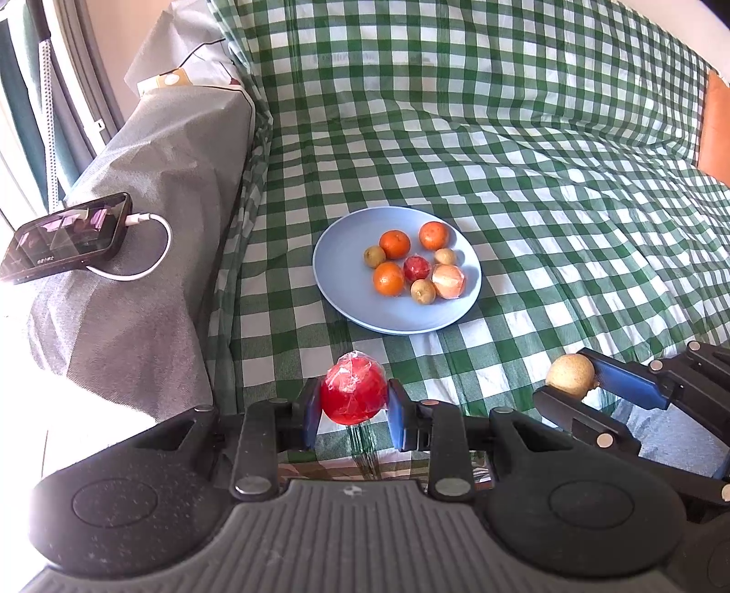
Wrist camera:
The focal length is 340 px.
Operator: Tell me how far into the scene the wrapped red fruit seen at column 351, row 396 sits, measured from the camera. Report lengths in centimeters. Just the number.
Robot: 13.4
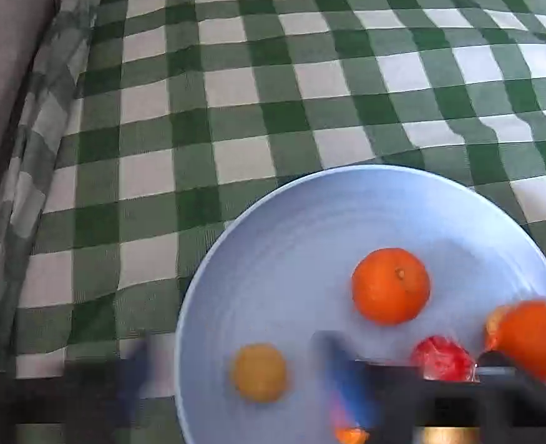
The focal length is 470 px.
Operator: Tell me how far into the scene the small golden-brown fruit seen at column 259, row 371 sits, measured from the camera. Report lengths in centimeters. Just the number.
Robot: 19.5
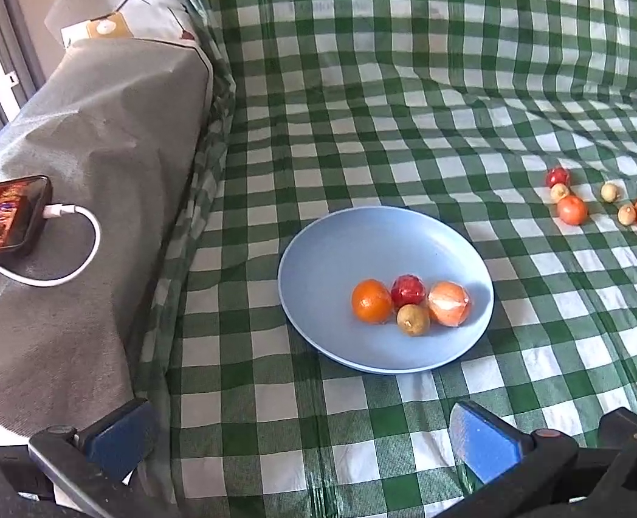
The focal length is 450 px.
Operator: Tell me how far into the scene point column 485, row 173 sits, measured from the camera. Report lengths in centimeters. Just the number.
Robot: 55.1
